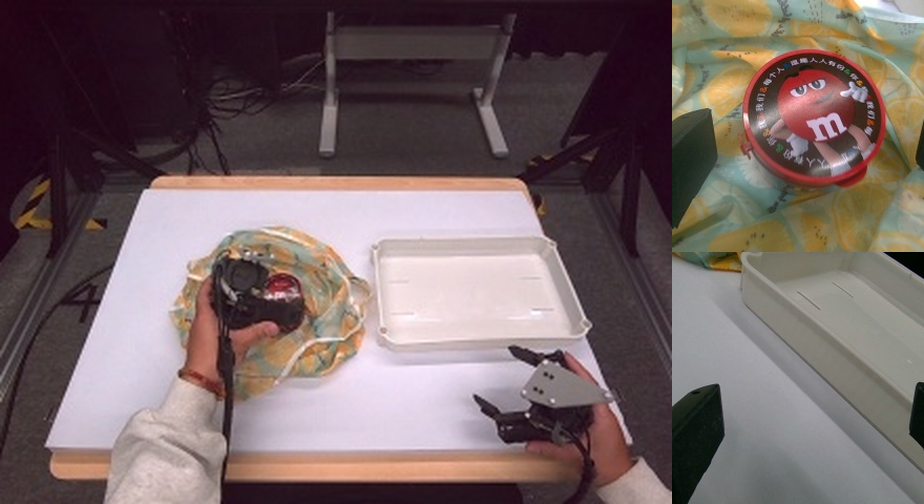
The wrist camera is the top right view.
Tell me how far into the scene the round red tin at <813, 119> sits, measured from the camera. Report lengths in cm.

10.0 cm

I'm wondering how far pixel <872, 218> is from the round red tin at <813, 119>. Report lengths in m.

0.094 m

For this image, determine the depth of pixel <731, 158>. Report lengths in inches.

6.3 in

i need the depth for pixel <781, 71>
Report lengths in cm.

10.9 cm

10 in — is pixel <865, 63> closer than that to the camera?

yep

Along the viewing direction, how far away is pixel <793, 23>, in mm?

164 mm

